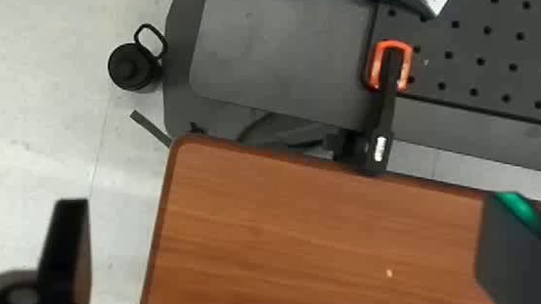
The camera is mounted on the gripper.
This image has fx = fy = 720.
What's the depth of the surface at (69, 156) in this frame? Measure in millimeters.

~1369 mm

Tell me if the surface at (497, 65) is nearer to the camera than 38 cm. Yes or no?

no

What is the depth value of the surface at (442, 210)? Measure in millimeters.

~613 mm

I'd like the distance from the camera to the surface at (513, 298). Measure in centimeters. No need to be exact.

~16 cm

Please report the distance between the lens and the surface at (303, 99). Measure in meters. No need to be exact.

~0.61 m

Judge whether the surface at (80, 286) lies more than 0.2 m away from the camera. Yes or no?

no

